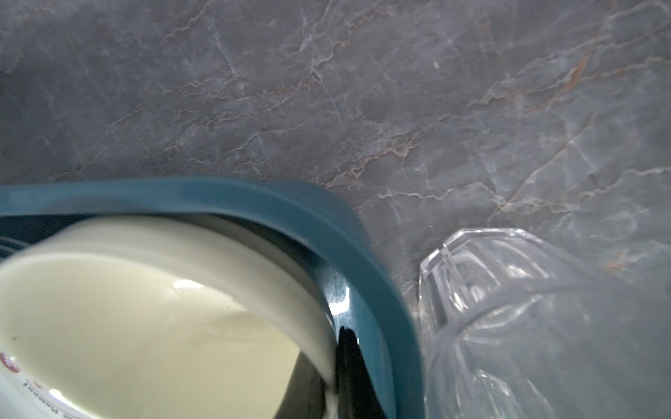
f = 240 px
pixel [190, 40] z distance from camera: 12 cm.
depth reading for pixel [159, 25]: 12 cm.
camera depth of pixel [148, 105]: 13 cm.
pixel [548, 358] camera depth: 13 cm.
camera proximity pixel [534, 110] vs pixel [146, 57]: Pixel [534, 110].
